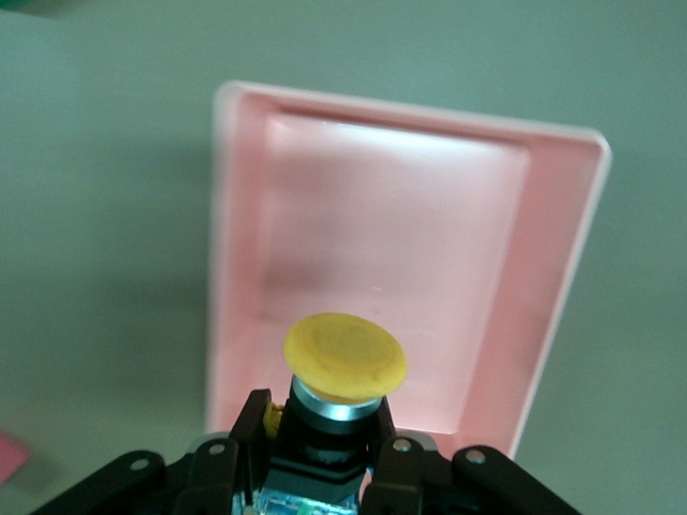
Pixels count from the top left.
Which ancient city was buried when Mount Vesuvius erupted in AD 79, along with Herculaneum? Pompeii
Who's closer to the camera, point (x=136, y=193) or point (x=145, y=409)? point (x=136, y=193)
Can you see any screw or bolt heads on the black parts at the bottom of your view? Yes, several.
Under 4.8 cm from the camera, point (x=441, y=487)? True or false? False.
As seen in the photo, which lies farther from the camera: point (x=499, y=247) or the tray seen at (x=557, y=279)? point (x=499, y=247)
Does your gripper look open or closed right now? It looks closed, or nearly so, around the dark base of a yellow-topped object.
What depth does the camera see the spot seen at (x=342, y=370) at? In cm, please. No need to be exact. 12
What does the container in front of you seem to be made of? It seems to be made of smooth, slightly shiny plastic.
